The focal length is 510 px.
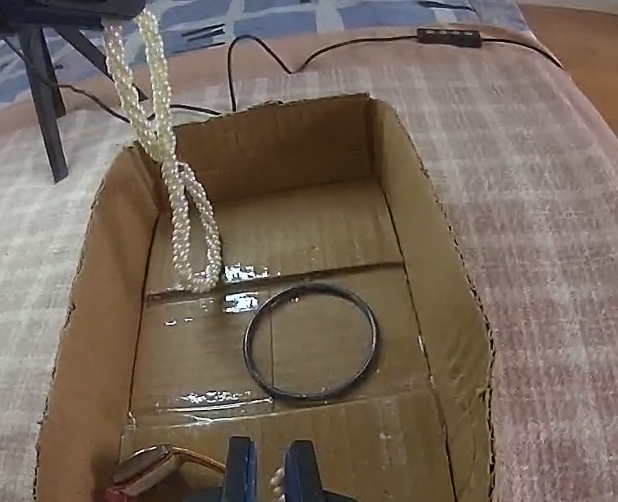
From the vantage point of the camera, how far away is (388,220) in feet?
1.005

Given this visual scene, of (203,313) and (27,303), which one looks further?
(27,303)

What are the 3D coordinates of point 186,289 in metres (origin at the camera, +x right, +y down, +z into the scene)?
(-0.071, 0.022, 0.290)

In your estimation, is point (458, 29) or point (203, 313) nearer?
point (203, 313)

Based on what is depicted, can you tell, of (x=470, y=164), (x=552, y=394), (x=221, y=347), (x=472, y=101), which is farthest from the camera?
(x=472, y=101)

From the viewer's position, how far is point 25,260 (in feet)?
1.133

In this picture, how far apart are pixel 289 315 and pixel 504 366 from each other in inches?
4.58

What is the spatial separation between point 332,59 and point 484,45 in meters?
0.165

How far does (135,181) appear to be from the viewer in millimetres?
312

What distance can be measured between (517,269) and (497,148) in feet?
0.394

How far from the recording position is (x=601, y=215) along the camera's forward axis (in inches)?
11.36

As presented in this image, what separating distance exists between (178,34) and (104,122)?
279 millimetres

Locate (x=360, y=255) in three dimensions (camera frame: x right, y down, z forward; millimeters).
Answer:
(29, 3, 289)

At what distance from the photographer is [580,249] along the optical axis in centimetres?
27.7

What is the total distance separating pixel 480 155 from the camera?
0.353 metres

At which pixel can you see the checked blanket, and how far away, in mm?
[584,258], 272 mm

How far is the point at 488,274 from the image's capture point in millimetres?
277

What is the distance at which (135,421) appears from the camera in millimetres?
235
